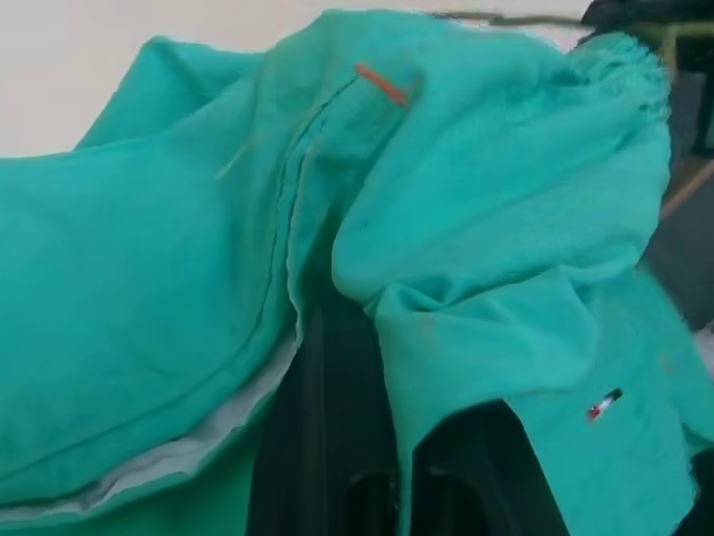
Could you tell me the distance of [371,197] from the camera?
86mm

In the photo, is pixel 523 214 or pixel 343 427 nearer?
pixel 343 427

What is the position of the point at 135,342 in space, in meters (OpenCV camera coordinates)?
(-0.045, 0.015, 0.112)

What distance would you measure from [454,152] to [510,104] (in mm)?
18

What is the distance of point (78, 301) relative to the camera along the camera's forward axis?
0.118 metres

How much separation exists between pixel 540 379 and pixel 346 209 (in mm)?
43

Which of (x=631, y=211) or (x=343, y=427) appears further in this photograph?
(x=631, y=211)

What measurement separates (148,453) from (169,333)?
2.5cm

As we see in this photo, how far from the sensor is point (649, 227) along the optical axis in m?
0.095

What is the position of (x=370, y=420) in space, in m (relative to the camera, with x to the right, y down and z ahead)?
(0.001, 0.017, 0.063)

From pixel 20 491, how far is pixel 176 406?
1.57 inches

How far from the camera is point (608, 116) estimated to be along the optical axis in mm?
106

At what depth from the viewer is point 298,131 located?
0.325 feet

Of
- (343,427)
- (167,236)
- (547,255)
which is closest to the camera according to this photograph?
(343,427)

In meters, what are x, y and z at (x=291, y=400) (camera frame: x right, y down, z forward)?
(-0.008, 0.016, 0.066)

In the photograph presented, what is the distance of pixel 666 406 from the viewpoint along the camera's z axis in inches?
8.80

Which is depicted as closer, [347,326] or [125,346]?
[347,326]

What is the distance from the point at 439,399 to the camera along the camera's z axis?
0.206 ft

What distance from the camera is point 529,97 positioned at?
0.103m

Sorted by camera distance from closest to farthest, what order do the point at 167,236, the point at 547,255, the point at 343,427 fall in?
the point at 343,427 → the point at 547,255 → the point at 167,236

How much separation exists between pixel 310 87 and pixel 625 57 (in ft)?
0.221

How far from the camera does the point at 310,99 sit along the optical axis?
0.339 feet

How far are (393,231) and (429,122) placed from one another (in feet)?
0.063
